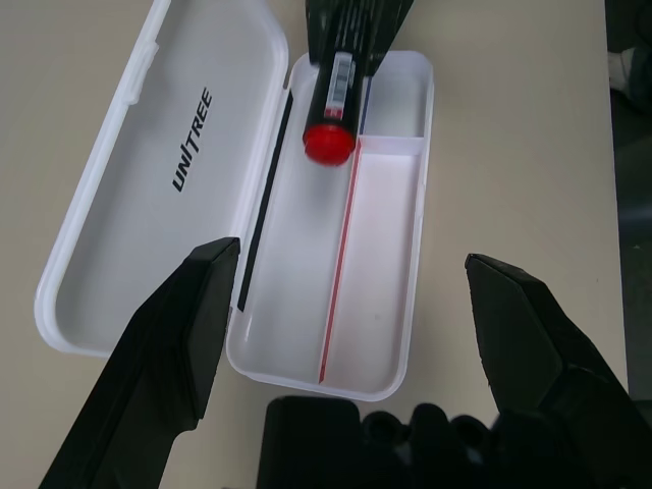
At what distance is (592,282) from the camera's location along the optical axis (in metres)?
0.186

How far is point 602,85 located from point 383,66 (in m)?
0.124

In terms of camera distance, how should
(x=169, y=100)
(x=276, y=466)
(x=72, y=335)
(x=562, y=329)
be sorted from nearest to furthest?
1. (x=276, y=466)
2. (x=562, y=329)
3. (x=72, y=335)
4. (x=169, y=100)

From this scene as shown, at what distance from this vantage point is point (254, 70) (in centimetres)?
22.9

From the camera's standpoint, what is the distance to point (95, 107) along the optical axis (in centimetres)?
28.5

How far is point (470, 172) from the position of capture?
21.8 centimetres

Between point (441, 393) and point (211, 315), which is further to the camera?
point (441, 393)

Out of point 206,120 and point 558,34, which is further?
point 558,34

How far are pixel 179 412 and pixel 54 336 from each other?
64 mm

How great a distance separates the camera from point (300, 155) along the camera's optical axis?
0.776 feet

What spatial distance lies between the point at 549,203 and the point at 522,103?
0.211 ft

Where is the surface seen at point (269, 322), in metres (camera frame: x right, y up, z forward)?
(-0.028, -0.039, 0.203)

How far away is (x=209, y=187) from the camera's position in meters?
0.196

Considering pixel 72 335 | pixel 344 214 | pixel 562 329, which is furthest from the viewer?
pixel 344 214

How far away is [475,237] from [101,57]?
301 millimetres

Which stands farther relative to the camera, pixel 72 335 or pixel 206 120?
pixel 206 120

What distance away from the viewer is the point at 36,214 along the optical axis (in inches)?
10.11

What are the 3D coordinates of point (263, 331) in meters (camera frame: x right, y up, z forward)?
(-0.031, -0.043, 0.201)

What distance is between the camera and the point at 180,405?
85 millimetres

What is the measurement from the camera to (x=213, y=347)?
99 mm

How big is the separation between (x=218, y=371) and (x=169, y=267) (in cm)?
6.1

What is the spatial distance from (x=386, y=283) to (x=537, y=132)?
12.0cm

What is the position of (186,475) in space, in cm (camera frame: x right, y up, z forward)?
(-6.4, -10.7, 18.5)
